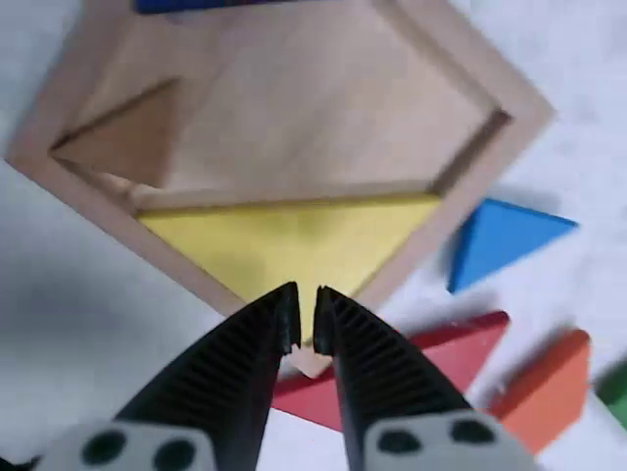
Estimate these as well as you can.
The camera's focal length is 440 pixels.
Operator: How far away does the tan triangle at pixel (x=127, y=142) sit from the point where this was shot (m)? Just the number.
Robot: 0.14
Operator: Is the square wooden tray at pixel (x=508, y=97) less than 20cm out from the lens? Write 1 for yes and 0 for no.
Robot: 1
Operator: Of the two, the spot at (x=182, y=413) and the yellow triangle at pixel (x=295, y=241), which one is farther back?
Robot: yellow triangle at pixel (x=295, y=241)
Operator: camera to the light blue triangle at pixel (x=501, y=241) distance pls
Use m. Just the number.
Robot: 0.15
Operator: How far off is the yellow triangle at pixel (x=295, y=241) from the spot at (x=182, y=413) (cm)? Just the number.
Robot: 8
